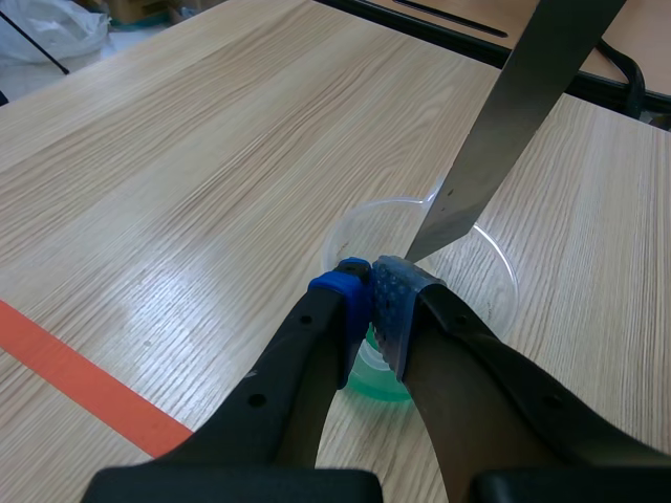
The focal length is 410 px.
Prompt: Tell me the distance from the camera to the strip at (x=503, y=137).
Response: About 5.6 inches

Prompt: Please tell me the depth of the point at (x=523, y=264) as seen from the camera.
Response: About 12.4 inches

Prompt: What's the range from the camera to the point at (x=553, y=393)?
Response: About 2.7 inches

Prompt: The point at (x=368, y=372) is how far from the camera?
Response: About 8.7 inches

